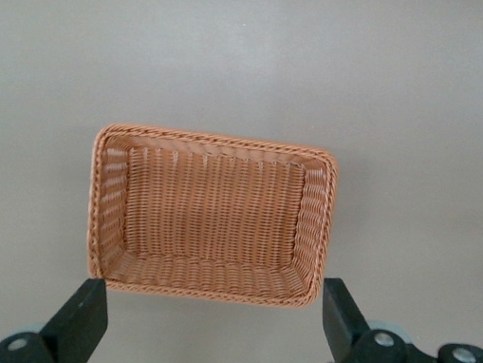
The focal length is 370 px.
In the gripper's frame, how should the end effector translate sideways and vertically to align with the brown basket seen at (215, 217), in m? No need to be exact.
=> left: 0.03 / down: 0.08
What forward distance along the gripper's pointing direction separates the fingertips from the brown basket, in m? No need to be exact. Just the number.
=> 0.41
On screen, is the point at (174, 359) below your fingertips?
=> yes
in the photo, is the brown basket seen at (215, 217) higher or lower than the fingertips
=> higher
